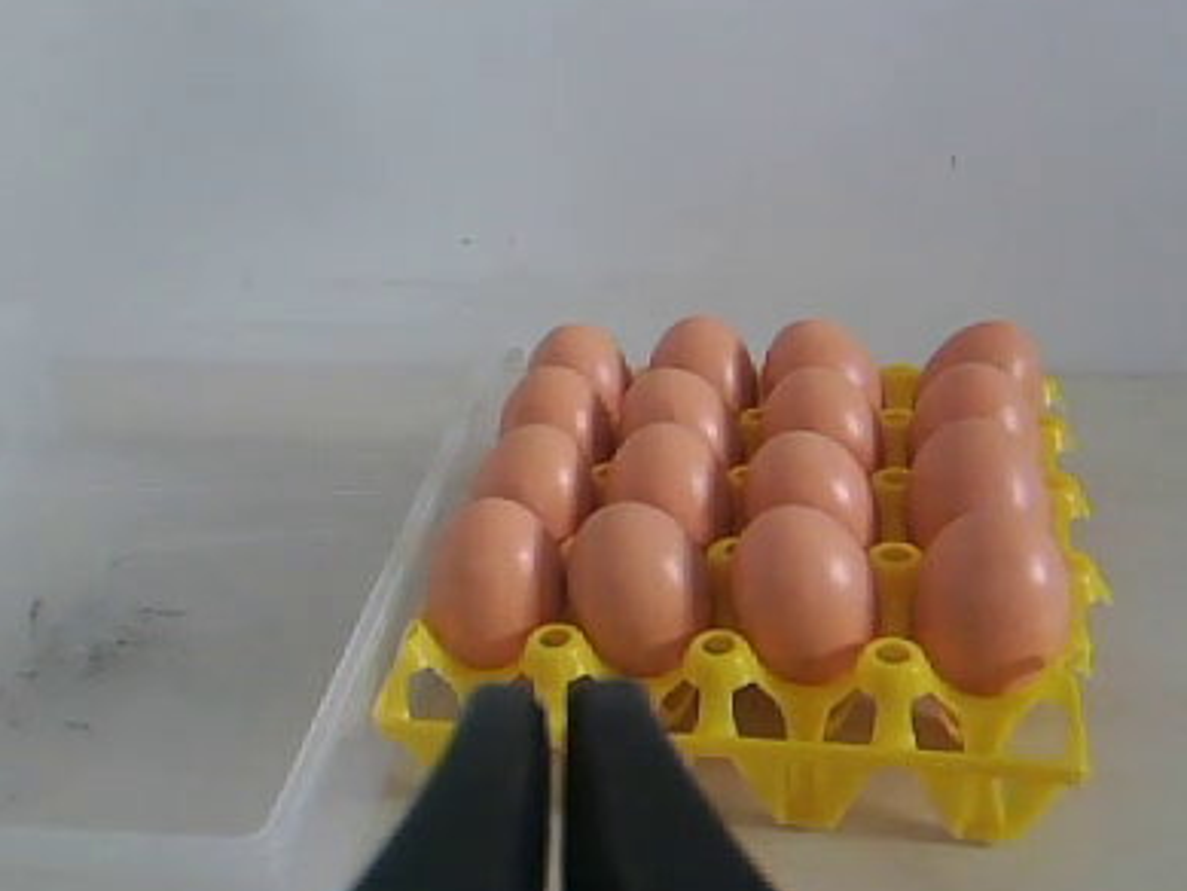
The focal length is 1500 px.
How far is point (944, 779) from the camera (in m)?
0.402
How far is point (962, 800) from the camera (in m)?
0.405
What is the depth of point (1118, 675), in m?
0.470
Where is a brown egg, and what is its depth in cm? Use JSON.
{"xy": [642, 587], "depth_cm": 42.4}
